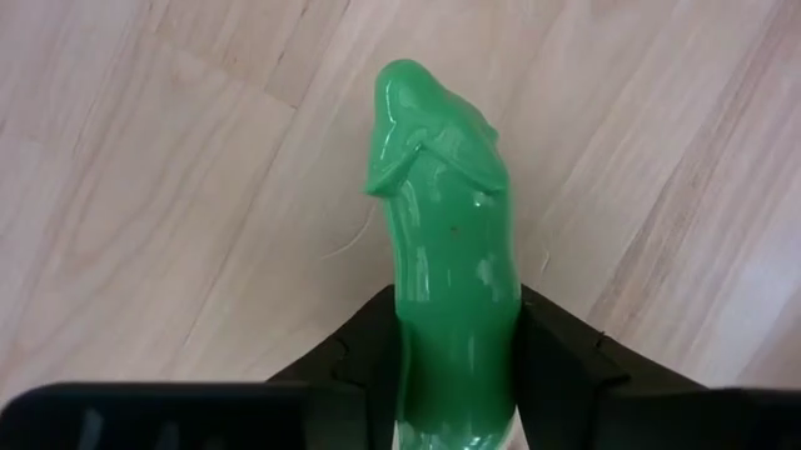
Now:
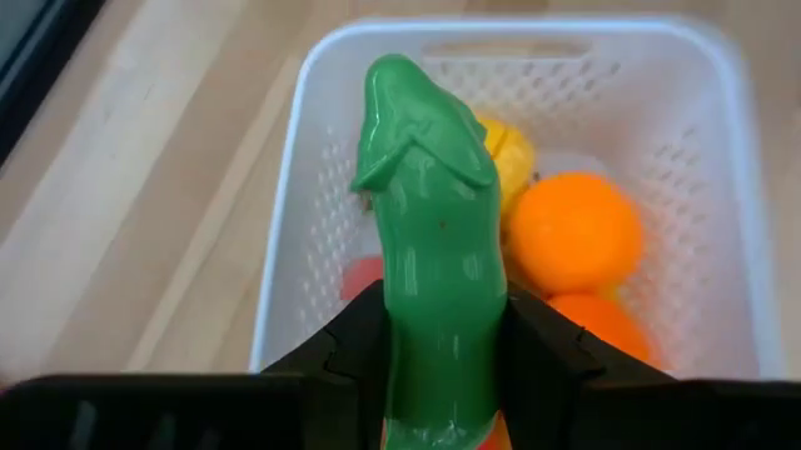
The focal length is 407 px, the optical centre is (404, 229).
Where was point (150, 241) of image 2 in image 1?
out of view
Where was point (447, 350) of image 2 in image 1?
moved
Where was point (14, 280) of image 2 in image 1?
out of view
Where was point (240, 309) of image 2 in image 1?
out of view
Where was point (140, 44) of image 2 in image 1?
out of view
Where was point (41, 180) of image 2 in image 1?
out of view
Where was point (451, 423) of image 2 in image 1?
moved
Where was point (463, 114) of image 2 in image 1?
moved
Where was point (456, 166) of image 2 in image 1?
moved
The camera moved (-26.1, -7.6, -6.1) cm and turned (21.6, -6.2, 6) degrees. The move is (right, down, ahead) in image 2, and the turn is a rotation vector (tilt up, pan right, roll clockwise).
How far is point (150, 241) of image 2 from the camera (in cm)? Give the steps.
Same point in image 1: out of view, so can't triangulate
Depth ≈ 22.6 cm
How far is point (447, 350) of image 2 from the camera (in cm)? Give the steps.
Same point in image 1: it moved, so can't triangulate
Depth ≈ 8.2 cm
